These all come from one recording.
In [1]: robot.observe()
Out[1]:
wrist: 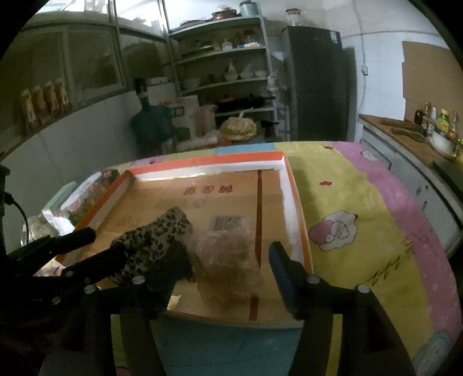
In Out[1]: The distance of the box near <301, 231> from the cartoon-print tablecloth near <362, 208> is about 11 centimeters.
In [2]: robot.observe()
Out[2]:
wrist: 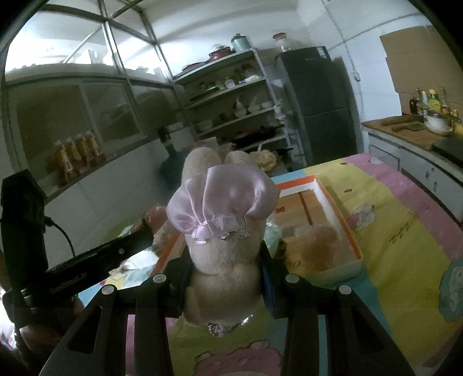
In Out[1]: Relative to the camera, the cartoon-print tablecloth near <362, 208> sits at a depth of 17 centimeters.
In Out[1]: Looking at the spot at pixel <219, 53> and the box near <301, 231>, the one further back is the spot at pixel <219, 53>.
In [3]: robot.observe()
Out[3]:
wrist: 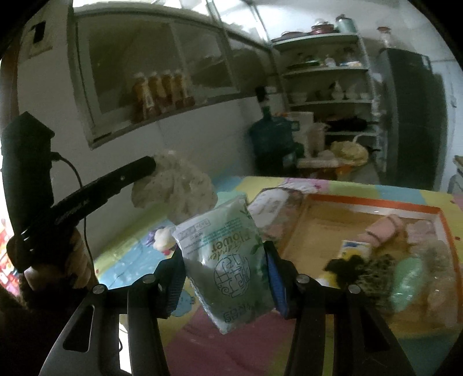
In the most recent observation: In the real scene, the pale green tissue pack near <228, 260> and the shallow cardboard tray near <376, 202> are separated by 30 centimeters, point to point.
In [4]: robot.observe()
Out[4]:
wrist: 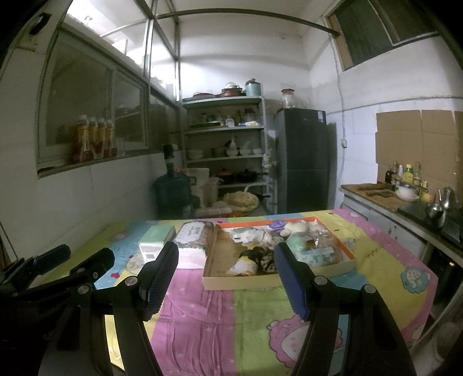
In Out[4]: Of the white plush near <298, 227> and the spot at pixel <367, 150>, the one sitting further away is the spot at pixel <367, 150>.
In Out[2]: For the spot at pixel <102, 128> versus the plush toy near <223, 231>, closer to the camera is the plush toy near <223, 231>.
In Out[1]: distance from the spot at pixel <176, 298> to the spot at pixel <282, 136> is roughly 224 centimeters
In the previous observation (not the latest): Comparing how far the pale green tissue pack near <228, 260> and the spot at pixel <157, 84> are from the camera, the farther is the spot at pixel <157, 84>.
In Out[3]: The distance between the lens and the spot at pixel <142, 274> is 30 centimeters.
